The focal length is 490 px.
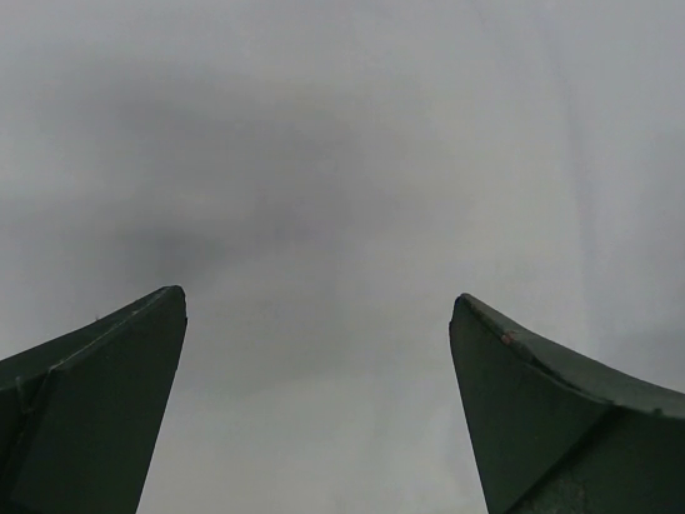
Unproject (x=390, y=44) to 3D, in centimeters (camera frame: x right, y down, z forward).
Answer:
(2.0, -9.0, 20.5)

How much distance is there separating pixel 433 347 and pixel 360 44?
0.151m

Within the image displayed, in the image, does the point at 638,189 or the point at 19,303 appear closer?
the point at 19,303

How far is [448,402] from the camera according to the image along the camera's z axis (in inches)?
10.67

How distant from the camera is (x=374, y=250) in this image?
22.9 cm

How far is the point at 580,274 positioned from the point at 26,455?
279 millimetres

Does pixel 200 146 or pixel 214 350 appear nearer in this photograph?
pixel 200 146

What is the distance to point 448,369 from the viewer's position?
0.869 feet

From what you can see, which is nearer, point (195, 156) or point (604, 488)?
point (604, 488)

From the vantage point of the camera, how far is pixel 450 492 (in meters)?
0.290

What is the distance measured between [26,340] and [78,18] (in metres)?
0.119

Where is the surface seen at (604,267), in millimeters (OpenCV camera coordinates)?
(153, 6, 288)

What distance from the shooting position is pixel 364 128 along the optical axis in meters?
0.211

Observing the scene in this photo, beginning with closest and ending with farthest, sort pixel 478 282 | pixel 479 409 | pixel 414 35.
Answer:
pixel 479 409, pixel 414 35, pixel 478 282

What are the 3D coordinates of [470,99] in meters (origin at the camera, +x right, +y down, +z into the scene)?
(0.059, -0.073, 0.226)

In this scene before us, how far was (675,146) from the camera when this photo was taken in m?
0.284

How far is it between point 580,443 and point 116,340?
3.46 inches

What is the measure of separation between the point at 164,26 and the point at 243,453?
0.610ft

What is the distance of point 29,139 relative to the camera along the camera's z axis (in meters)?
0.166

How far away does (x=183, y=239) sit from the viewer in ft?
0.641

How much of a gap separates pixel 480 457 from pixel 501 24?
0.189m

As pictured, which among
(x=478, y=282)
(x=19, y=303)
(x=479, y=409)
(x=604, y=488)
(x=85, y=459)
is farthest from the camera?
(x=478, y=282)

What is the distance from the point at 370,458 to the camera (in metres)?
0.261
